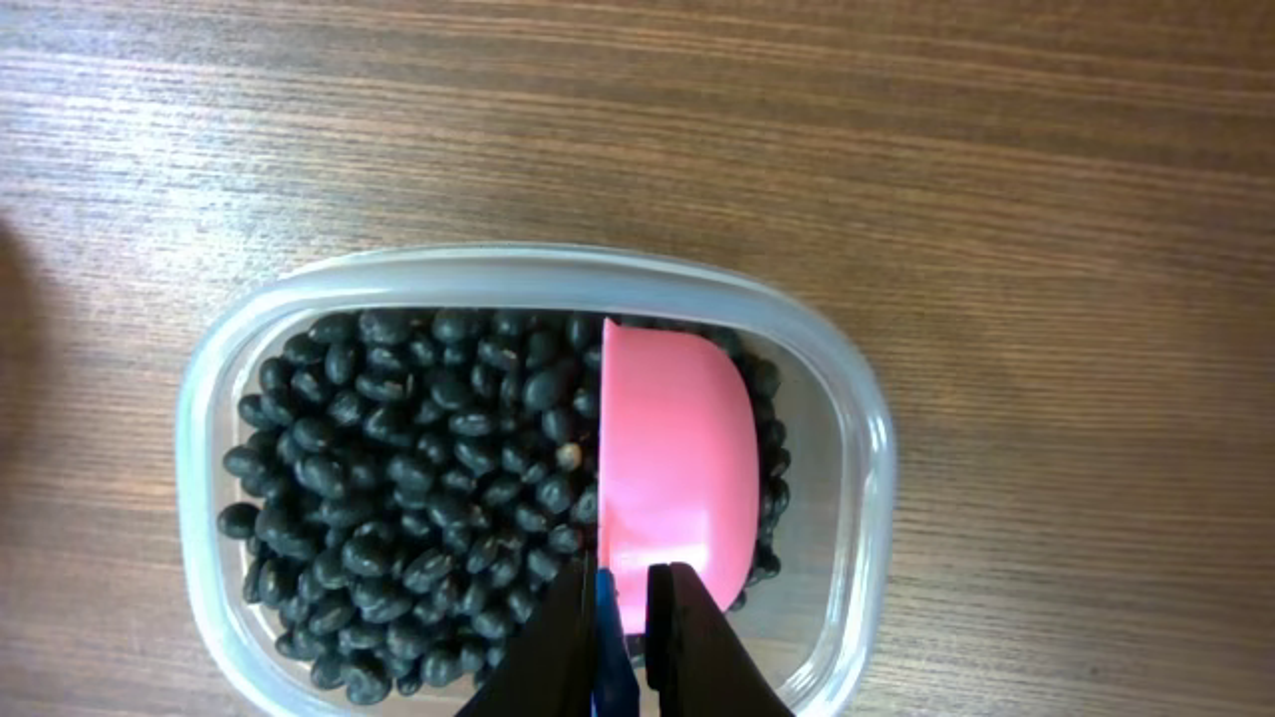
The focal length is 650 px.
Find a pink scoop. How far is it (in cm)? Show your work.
Position in the image: (680, 435)
Endpoints: (599, 476), (755, 479)
Apparent size = sqrt((755 - 599)**2 + (479 - 476)**2) = 156 px
Physical size ~ 3.4 cm
Depth = focal length * physical size / apparent size = 650 * 3.4 / 156 = 14.2 cm
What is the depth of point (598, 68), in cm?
19.5
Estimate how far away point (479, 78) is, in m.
0.197
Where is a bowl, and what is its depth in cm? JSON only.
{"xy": [807, 618], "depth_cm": 22.2}
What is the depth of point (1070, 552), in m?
0.215
